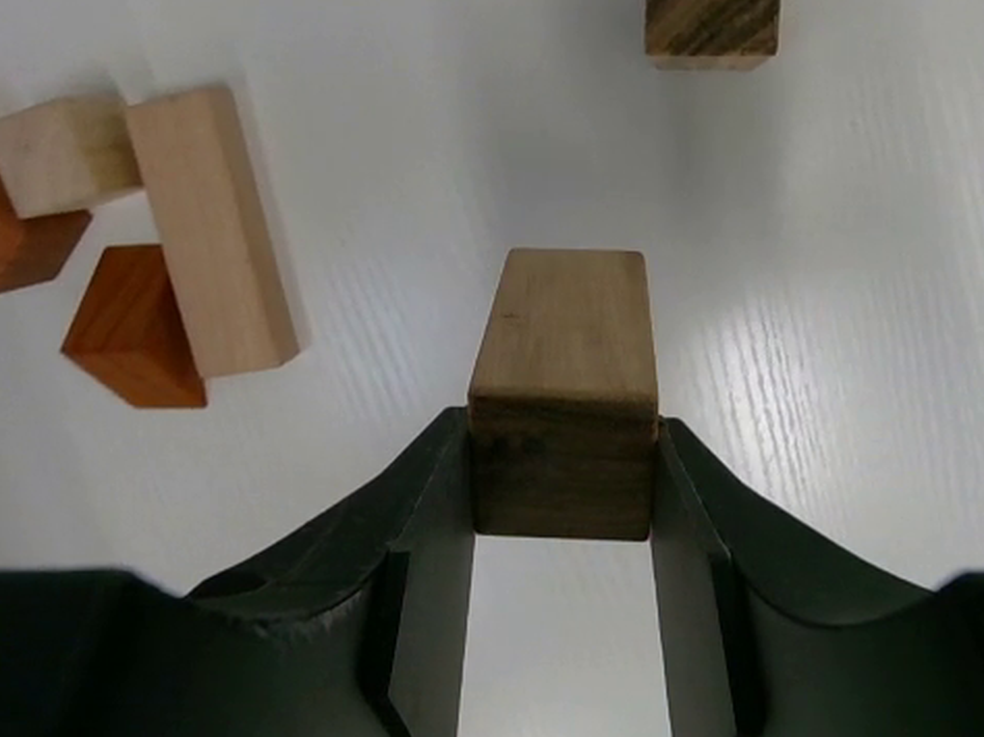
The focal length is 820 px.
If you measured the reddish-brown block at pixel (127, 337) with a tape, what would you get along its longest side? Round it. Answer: 5 cm.
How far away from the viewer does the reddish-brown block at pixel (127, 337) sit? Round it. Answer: 26 cm.
